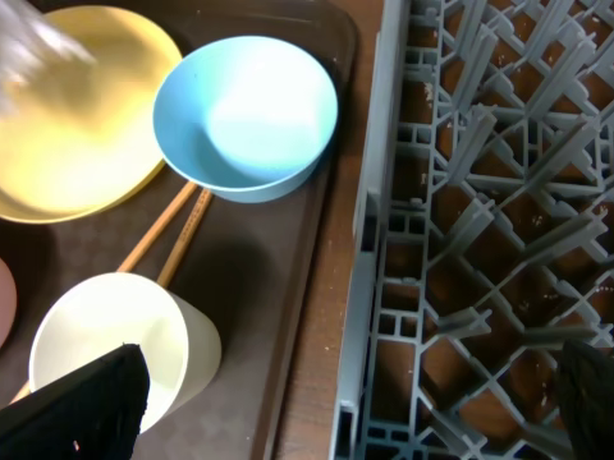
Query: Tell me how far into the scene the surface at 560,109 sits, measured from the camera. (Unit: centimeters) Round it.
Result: 29 centimeters
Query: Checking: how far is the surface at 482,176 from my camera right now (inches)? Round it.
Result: 11 inches
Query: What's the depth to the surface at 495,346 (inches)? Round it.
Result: 10 inches
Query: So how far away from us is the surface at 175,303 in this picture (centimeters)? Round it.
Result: 21 centimeters
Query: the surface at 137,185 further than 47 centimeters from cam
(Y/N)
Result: N
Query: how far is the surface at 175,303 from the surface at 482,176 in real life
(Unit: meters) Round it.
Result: 0.21 meters
